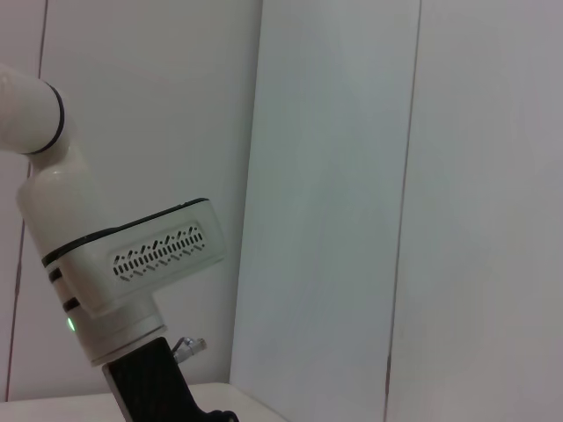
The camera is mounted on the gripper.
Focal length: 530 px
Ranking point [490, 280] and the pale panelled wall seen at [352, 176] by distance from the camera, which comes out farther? the pale panelled wall seen at [352, 176]
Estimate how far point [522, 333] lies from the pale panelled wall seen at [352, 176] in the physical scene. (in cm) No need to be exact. 31 cm
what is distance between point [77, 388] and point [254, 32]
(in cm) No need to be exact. 67 cm
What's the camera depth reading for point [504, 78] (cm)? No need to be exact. 53 cm
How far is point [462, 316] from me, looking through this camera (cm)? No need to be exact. 55 cm
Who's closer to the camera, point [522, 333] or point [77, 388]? point [522, 333]
